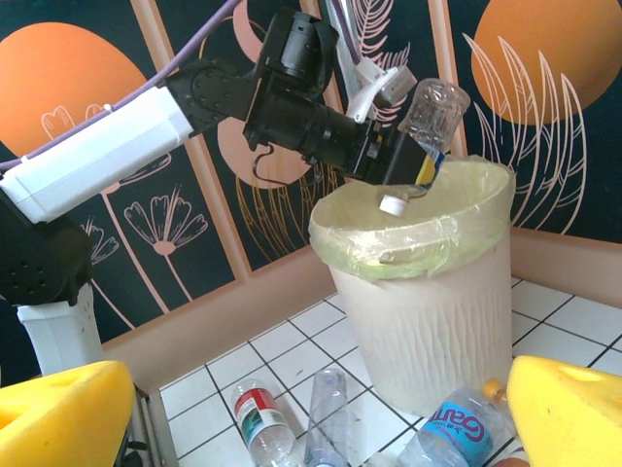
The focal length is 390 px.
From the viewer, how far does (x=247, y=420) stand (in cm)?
54.2

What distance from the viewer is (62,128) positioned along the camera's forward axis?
676mm

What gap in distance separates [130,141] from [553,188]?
2.126 ft

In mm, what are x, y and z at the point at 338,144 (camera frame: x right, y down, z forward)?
(29, -98, 405)

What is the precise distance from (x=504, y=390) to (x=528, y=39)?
1.701ft

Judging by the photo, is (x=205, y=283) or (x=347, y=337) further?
(x=205, y=283)

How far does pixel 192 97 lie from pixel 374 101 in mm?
189

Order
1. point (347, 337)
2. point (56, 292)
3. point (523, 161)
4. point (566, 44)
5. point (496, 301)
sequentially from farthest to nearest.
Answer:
point (347, 337) → point (523, 161) → point (566, 44) → point (496, 301) → point (56, 292)

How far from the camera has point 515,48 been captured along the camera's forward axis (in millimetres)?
606

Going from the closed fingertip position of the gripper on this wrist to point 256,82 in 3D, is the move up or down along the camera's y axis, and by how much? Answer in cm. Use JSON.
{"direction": "up", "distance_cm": 18.2}

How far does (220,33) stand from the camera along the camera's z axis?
0.769 meters

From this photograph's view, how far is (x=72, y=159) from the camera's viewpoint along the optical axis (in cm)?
35.7

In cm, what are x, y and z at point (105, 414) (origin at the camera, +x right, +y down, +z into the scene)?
(-4.5, 3.9, 8.3)

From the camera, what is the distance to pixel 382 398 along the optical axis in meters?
0.583

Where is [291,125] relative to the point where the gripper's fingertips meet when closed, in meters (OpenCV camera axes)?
(-0.022, -0.147, 0.292)

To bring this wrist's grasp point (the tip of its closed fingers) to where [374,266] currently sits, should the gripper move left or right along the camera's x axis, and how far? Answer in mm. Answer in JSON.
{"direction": "right", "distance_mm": 69}

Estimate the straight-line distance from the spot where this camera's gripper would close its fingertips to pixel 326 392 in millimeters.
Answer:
511

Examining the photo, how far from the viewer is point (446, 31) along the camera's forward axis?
0.695 metres

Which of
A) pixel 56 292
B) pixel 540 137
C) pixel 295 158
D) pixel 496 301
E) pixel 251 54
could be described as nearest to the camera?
pixel 56 292

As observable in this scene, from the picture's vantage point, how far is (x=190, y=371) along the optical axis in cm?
79.6

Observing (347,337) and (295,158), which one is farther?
(295,158)

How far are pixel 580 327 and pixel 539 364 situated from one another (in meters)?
0.659

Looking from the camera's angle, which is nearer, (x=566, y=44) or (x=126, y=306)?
(x=566, y=44)

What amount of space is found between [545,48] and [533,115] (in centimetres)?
10.1

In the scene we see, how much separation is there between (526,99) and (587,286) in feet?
1.110

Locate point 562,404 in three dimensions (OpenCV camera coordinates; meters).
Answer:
(0.049, 0.032, 0.073)

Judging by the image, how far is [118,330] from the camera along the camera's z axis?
77.6 centimetres
